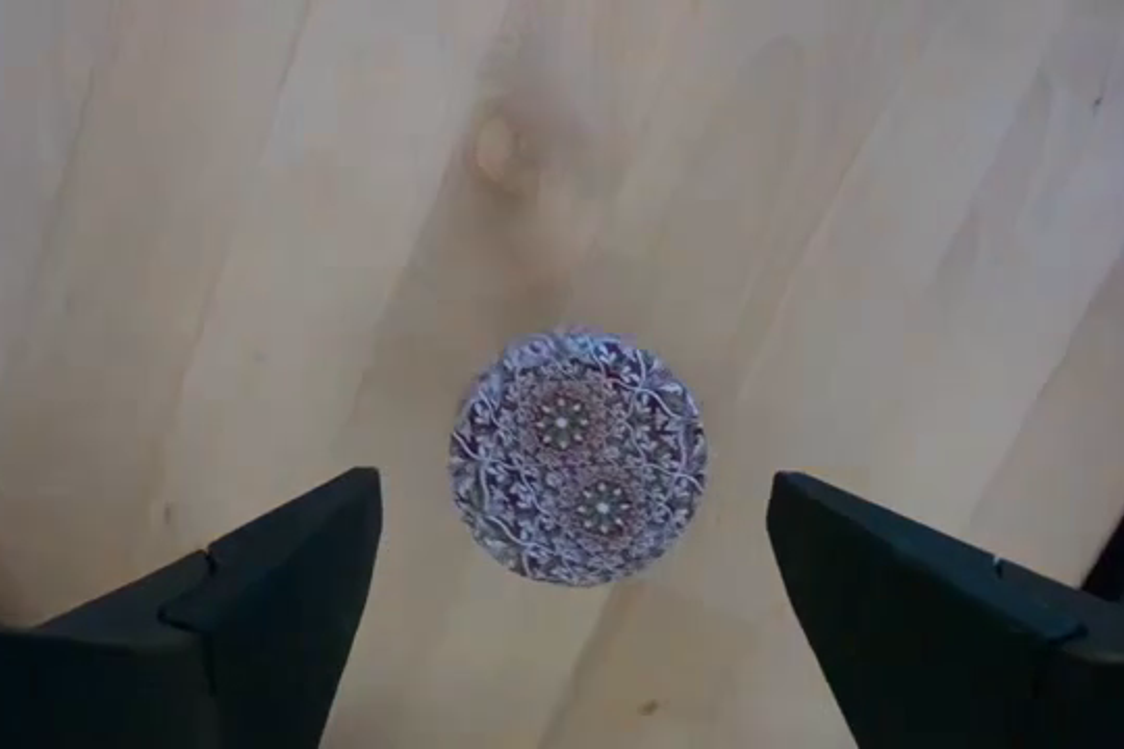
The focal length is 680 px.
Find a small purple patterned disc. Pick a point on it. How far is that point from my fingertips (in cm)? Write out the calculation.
Where the fingertips would meet: pixel (572, 499), depth ≈ 11.0 cm
Small purple patterned disc: pixel (579, 452), depth ≈ 16.2 cm
Forward = object depth - fingertip depth = 16.2 - 11.0 = 5.2 cm
Right of the fingertips ≈ 0.7 cm
Down from the fingertips ≈ -0.2 cm
Straight-line distance = √(forward² + right² + down²) = √(5.2² + 0.7² + (-0.2)²) = 5.3 cm
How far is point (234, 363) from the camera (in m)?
0.192
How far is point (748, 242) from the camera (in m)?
0.190
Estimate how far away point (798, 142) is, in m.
0.186
